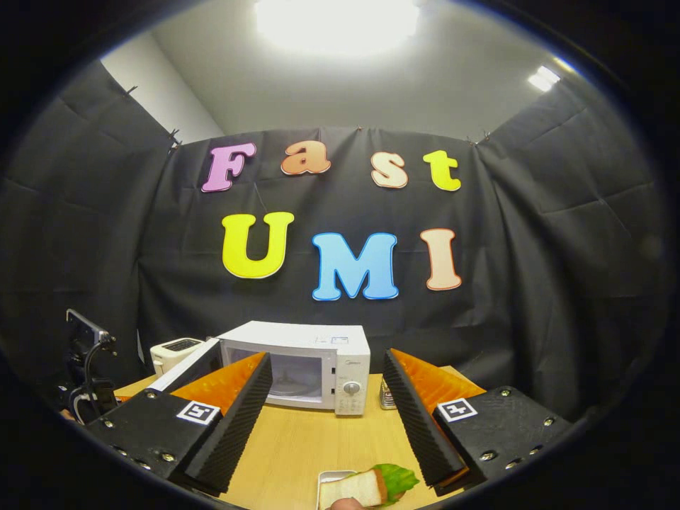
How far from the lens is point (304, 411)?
46.8 cm

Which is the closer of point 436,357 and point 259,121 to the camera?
point 436,357

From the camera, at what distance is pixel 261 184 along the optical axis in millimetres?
932

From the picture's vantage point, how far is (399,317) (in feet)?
2.827

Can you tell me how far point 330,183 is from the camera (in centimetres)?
95.1

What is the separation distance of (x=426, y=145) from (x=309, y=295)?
3.435 ft

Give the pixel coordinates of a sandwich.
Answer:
[367, 484]

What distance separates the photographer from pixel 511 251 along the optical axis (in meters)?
0.813

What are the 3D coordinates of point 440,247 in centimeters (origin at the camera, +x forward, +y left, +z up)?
(92.4, -44.2, 3.8)

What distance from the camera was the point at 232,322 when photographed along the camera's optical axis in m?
0.810

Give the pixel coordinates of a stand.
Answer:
(84, 354)

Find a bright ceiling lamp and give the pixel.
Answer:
(336,18)

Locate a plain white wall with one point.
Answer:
(156, 85)

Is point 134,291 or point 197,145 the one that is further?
point 197,145

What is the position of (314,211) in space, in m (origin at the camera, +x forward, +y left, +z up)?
(0.923, 0.106, 0.206)

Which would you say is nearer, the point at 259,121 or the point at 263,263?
the point at 263,263

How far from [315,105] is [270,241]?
183.6cm

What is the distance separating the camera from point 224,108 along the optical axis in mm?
1715

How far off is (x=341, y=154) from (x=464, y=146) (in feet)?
2.424

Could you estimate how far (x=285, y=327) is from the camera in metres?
0.703

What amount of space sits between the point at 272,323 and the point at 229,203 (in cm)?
61.3
